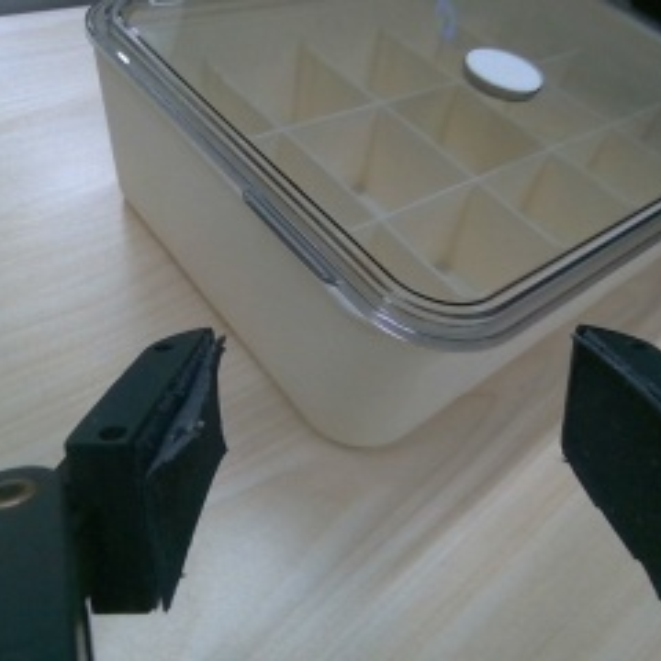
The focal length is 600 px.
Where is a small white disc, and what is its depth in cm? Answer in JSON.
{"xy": [499, 72], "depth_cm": 25.7}
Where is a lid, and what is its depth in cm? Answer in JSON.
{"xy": [458, 183], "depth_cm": 26.6}
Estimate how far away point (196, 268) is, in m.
0.239
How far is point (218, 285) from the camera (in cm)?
22.9
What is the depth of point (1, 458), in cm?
19.4
